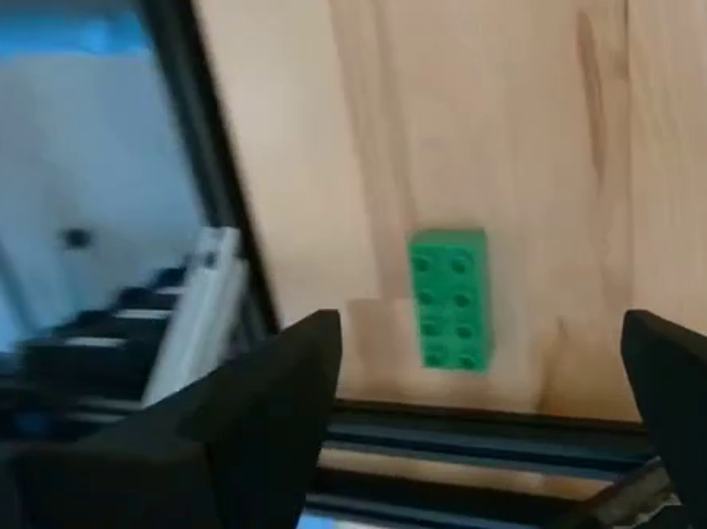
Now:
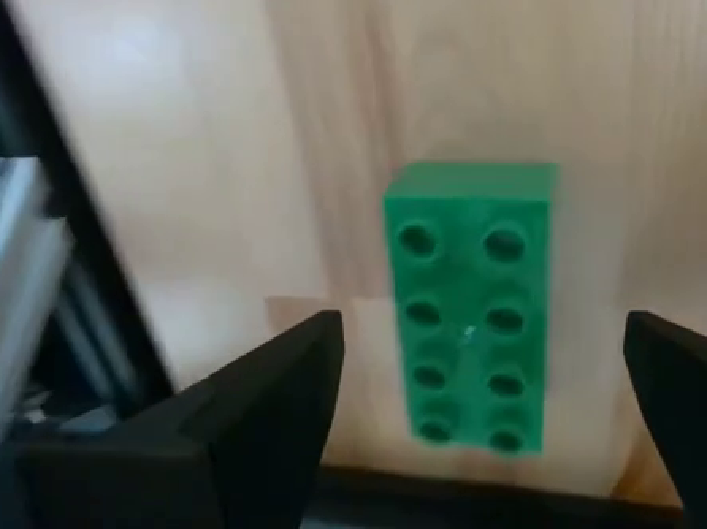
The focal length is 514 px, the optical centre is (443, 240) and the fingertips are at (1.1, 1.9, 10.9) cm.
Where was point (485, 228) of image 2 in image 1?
[451, 259]
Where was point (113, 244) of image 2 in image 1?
[262, 257]
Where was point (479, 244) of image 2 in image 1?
[448, 266]
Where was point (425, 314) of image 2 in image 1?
[426, 299]
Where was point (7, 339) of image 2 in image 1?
[221, 320]
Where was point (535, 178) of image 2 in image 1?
[476, 238]
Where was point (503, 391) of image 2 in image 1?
[463, 336]
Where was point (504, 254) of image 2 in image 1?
[459, 270]
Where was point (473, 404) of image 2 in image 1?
[451, 344]
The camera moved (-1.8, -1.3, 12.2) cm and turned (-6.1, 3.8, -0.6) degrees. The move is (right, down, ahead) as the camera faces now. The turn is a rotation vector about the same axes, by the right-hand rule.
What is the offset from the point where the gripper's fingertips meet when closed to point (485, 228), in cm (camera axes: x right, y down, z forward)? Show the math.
Same point in image 1: (451, 259)
Lens distortion: small
With the camera's turn undone = (451, 259) rotated by (6.1, -3.8, 0.6) degrees = (417, 204)
Shift in x = 417 - 485 = -68 px
Pixels from centre = 417 - 443 = -26 px
Depth = (focal length · move right - pixels from centre · move ahead) / shift = (514 · (-1.8) - (-26) · 12.2) / (-68) = (-925.2 - (-317.2)) / (-68) = -608 / (-68) = 8.9 cm
Right of the camera = (x - centre x) · depth / focal length = (485 - 443) · 8.9 / 514 = 0.7 cm
Down from the camera = (y - centre y) · depth / focal length = (228 - 240) · 8.9 / 514 = -0.2 cm
From the fingertips = (right, down, depth) - fingertips = (0.7, -0.2, 8.9) - (1.1, 1.9, 10.9) = (-0.4, -2.1, -2.0) cm
Between the fingers? no
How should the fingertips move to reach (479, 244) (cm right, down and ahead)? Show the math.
Same point in image 1: (448, 266)
Lens distortion: small
With the camera's turn undone = (448, 266) rotated by (6.1, -3.8, 0.6) degrees = (414, 211)
Shift in x = 414 - 479 = -65 px
Pixels from centre = 414 - 443 = -29 px
Depth = (focal length · move right - pixels from centre · move ahead) / shift = (514 · (-1.8) - (-29) · 12.2) / (-65) = (-925.2 - (-353.8)) / (-65) = -571.4 / (-65) = 8.8 cm
Right of the camera = (x - centre x) · depth / focal length = (479 - 443) · 8.8 / 514 = 0.6 cm
Down from the camera = (y - centre y) · depth / focal length = (244 - 240) · 8.8 / 514 = 0.1 cm
From the fingertips = (right, down, depth) - fingertips = (0.6, 0.1, 8.8) - (1.1, 1.9, 10.9) = (-0.5, -1.8, -2.1) cm
Between the fingers? no
